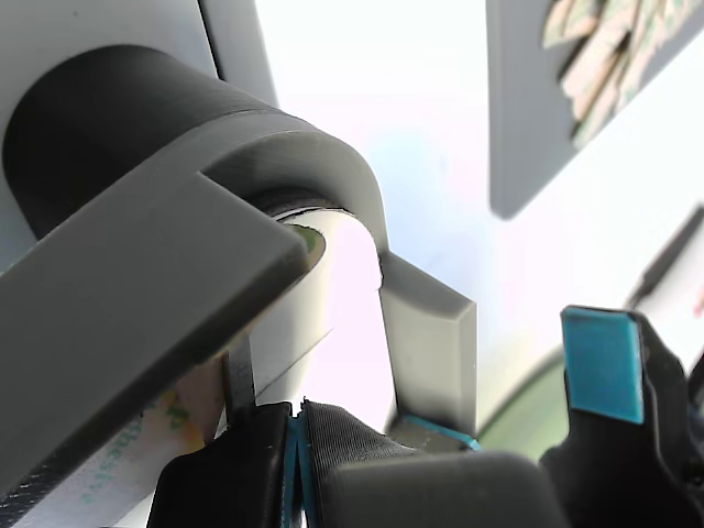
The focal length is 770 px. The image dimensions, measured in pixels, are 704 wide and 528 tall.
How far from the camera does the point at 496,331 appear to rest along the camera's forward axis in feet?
1.537

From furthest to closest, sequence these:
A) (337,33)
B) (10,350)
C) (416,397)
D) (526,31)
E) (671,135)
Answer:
(671,135) > (526,31) > (337,33) > (416,397) > (10,350)

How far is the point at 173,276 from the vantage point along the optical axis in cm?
9.1

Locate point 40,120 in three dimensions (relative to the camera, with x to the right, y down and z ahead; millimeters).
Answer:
(-61, -30, 126)

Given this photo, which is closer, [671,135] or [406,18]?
[406,18]

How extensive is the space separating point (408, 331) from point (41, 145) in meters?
0.080

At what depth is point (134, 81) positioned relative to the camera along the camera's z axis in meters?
0.128

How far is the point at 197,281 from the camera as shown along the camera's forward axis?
0.090m

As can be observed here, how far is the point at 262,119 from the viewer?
11.6cm

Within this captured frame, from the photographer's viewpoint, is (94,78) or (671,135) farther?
(671,135)

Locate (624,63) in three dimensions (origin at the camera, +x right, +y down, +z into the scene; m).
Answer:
(0.152, -0.127, 0.400)

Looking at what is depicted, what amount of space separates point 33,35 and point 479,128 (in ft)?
0.781

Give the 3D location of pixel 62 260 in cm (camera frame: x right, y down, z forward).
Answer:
(-4.1, -0.3, 9.5)

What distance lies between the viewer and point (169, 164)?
0.345ft

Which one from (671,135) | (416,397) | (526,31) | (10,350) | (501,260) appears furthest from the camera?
(671,135)

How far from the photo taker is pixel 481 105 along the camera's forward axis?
0.324m

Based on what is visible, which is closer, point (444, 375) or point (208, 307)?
point (208, 307)

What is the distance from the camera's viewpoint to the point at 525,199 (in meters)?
0.404

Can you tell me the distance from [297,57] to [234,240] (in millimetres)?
154

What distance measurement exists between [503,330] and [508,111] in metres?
0.174

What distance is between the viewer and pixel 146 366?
0.083 metres

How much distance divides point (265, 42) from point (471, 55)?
11.2cm

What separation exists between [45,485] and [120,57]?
9.2 centimetres
